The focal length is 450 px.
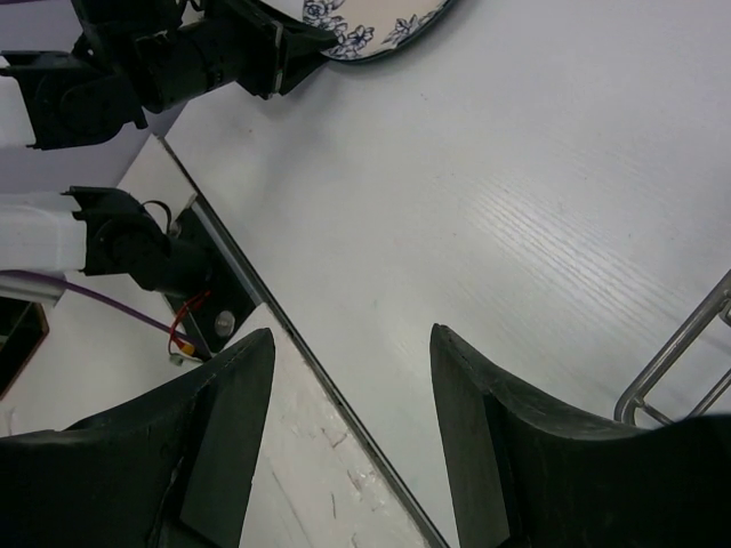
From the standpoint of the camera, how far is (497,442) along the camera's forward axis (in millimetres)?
74

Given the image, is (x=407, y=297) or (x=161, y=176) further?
(x=161, y=176)

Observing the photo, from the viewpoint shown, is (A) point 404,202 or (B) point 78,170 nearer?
(A) point 404,202

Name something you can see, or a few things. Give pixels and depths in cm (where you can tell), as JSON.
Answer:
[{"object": "rack wire", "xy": [668, 356]}, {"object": "metal mounting rail", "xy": [238, 258], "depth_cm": 49.7}]

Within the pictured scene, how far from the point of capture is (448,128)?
0.388 metres

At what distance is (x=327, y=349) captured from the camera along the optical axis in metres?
0.402

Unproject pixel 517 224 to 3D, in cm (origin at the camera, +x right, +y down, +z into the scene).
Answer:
(11.1, -3.9, 33.3)

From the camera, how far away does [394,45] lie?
0.420 meters

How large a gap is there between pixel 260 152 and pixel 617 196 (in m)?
0.379

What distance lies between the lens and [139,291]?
59.0 cm

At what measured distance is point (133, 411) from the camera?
8.0 centimetres

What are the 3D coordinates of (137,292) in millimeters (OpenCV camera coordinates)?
(-305, 21, 594)

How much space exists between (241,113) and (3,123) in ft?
0.946

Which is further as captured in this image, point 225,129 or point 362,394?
point 225,129

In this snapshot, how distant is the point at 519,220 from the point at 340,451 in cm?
23.0

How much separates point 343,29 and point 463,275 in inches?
12.35

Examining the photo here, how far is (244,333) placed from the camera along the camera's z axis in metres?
0.460

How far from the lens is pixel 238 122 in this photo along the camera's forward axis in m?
0.565
